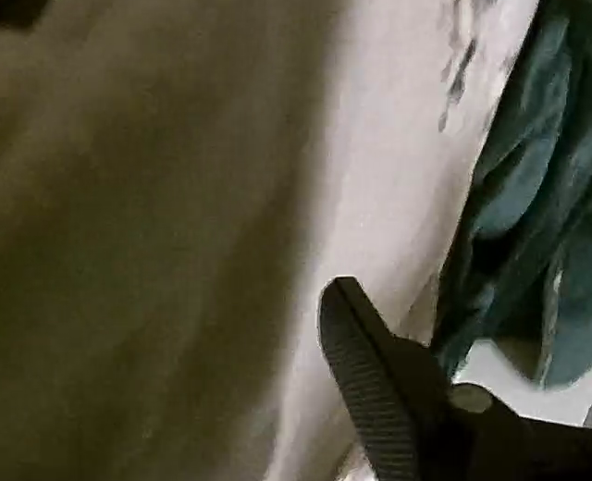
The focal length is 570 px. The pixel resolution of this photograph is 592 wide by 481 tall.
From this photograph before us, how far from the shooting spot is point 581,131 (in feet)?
1.589

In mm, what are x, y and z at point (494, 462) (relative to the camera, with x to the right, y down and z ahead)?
(30, 33, 76)

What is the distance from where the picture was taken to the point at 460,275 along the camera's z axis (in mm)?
503

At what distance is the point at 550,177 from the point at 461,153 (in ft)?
0.659

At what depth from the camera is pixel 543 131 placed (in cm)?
45.2

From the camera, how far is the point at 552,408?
812 millimetres

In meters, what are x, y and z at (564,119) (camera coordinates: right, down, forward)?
(0.250, -0.095, 0.470)

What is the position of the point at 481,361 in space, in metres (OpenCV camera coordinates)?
(0.301, 0.198, 0.865)

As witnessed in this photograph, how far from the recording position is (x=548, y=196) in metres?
0.517

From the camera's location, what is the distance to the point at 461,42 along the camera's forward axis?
0.905ft

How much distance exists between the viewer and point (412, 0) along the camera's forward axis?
203 mm

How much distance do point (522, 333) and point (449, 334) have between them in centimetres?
37.4

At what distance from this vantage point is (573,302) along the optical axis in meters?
0.646

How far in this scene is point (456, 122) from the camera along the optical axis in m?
0.317
